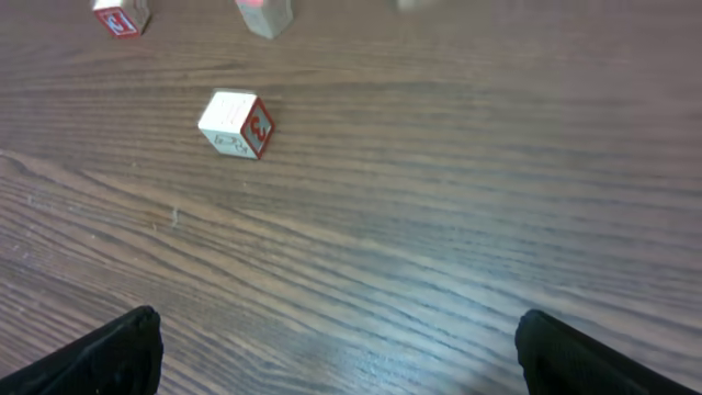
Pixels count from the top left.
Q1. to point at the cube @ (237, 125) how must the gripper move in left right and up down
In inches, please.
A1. 2.6 inches left; 0.8 inches up.

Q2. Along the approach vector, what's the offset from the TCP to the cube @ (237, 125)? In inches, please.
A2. 5.4 inches.

